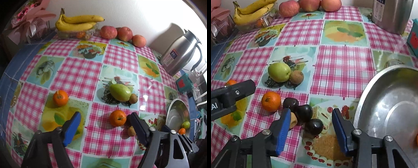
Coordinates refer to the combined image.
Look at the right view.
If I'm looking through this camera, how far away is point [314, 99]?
19.2 cm
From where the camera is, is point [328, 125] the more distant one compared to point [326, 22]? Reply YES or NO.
NO
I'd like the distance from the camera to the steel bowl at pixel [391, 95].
16.8 cm
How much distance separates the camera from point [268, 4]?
32.3 cm
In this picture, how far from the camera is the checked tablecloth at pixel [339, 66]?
21.5 cm
